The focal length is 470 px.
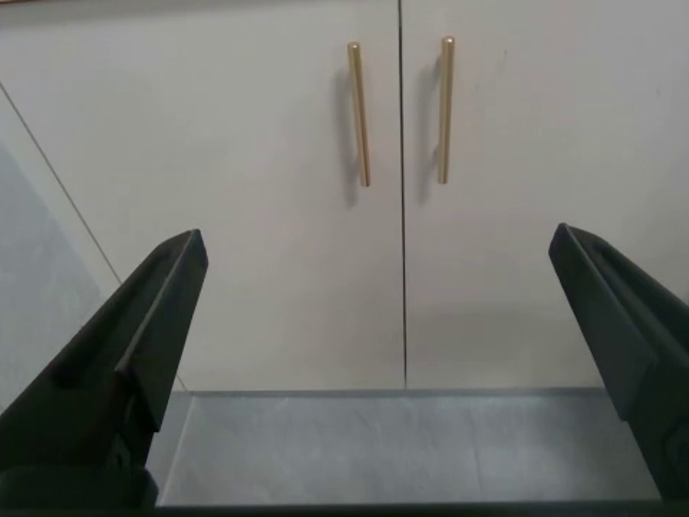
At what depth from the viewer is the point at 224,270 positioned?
2.012 feet

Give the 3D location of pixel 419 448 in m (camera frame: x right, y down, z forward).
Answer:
(0.137, 0.344, 0.844)

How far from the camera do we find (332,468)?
834 mm

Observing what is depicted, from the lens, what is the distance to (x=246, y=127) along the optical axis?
0.463 m

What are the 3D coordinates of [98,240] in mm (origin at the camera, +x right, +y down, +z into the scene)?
(-307, -23, 584)

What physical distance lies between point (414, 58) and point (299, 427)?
2.320ft

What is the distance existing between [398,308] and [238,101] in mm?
349

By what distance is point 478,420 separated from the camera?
2.856 feet

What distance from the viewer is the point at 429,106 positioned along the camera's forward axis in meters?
0.446

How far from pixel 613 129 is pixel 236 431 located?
79.2 centimetres

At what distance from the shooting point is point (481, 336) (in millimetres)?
700

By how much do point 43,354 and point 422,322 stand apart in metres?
0.488

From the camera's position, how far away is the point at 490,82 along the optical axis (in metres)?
0.426

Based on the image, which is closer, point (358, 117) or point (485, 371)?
point (358, 117)

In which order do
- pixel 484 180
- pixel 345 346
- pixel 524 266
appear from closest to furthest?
pixel 484 180 → pixel 524 266 → pixel 345 346

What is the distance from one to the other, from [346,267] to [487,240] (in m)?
0.176

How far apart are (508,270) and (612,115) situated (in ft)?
0.725

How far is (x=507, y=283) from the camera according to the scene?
617mm

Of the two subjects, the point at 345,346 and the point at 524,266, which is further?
the point at 345,346

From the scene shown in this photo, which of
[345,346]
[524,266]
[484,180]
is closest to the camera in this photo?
[484,180]

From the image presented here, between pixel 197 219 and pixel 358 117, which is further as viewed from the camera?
pixel 197 219

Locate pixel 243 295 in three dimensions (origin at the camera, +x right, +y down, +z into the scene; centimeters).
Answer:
(-13.9, 5.0, 64.7)

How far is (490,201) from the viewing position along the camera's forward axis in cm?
52.2
